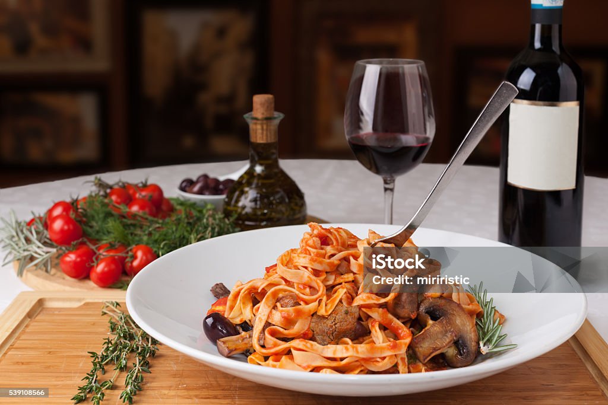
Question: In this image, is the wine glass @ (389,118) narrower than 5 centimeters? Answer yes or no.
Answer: No.

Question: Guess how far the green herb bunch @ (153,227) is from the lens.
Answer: 97.9 centimeters.

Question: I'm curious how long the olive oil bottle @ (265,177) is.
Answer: 12.2 centimeters.

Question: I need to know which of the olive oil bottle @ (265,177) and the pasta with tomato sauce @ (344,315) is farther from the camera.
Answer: The olive oil bottle.

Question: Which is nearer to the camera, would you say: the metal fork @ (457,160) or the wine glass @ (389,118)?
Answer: The metal fork.

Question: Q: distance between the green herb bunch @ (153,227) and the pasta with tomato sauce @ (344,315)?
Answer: 31.6 centimeters.

